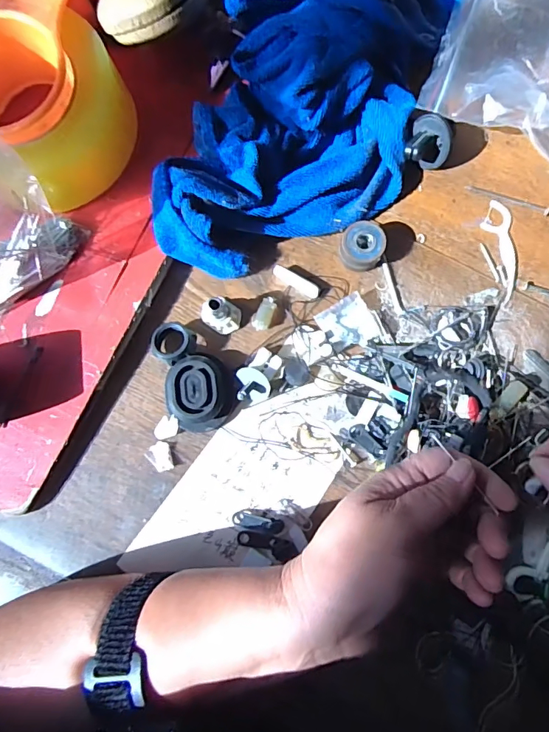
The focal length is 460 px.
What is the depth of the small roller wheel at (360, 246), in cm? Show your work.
Opposite edges: (363, 220), (363, 271)
Actual size ~ 3.5 cm
Size in the image = 271 - 220 = 51 px
Distance from the camera = focal length * actual size / size in the image = 460 * 3.5 / 51 = 31.6 cm
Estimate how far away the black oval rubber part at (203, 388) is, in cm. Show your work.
Opposite edges: (199, 353), (199, 432)
Actual size ~ 5.2 cm
Size in the image = 432 - 353 = 79 px
Distance from the camera = focal length * actual size / size in the image = 460 * 5.2 / 79 = 30.3 cm
